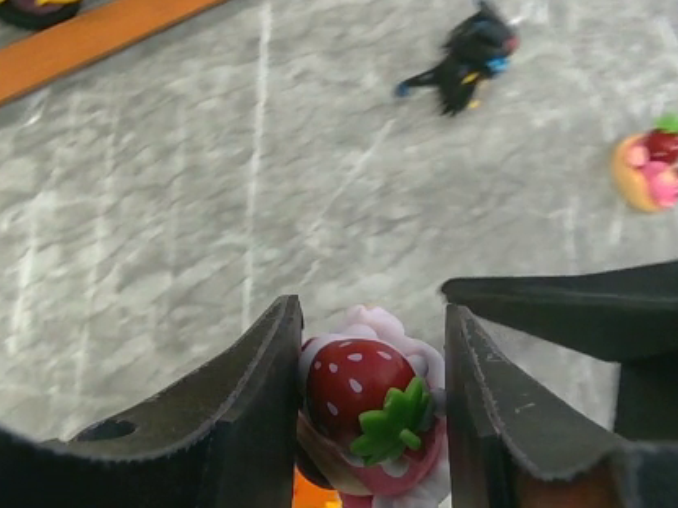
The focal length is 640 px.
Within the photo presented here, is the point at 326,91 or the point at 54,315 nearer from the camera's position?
the point at 54,315

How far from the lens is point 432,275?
1.296 ft

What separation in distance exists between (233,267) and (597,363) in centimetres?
25.9

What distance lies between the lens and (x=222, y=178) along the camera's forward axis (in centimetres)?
35.6

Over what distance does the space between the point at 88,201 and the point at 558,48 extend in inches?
13.82

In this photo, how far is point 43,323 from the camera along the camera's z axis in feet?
1.02

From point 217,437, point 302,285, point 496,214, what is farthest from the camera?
point 496,214

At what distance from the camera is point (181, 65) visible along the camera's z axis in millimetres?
359

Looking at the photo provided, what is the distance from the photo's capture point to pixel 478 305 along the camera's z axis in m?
0.20

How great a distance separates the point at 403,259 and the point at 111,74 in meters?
0.19

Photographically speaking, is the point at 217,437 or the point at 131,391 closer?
the point at 217,437

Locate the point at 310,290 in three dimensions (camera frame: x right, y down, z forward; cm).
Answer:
(-1.5, 2.0, 36.4)

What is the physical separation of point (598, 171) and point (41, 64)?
0.37 m

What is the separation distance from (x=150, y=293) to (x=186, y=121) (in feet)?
0.31

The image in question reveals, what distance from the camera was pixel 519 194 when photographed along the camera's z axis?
433mm

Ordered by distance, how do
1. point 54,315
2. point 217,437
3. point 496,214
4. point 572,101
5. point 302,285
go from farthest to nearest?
1. point 572,101
2. point 496,214
3. point 302,285
4. point 54,315
5. point 217,437

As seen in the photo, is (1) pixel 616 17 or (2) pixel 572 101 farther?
(1) pixel 616 17

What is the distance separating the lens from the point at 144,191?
1.114 feet

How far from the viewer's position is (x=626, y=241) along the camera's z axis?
0.46m

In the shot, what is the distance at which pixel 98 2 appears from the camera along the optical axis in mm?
335

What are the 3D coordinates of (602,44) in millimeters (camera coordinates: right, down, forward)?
(213, -170, 492)

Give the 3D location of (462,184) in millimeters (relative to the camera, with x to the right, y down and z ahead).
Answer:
(82, -46, 416)

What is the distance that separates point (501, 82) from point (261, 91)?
0.580 feet
